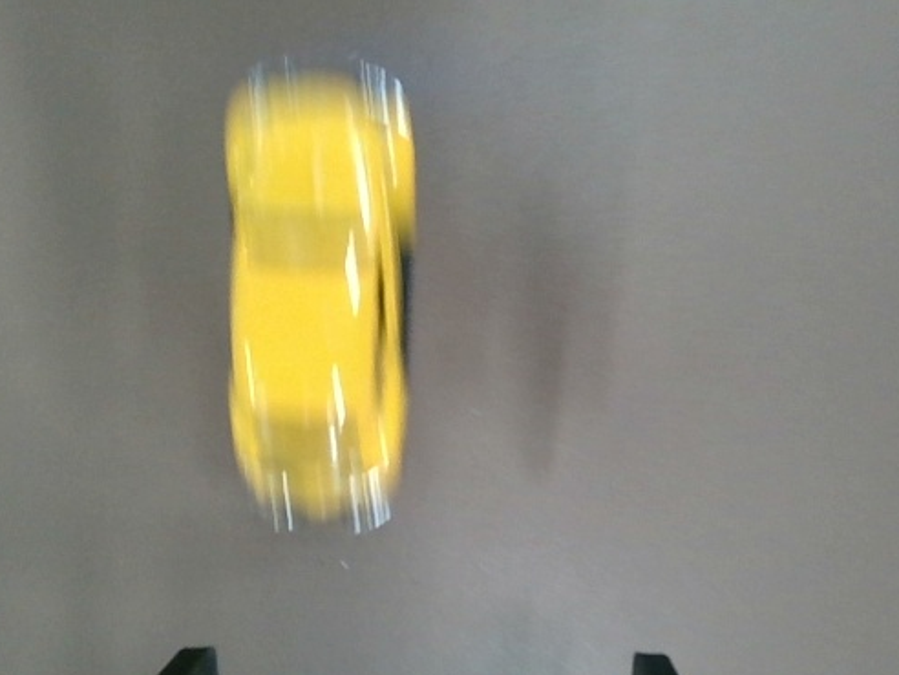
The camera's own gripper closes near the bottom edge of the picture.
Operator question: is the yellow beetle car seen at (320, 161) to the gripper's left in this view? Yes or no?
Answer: yes
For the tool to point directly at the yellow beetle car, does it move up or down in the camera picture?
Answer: Camera frame says up.
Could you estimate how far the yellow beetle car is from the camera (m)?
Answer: It's about 0.140 m away.
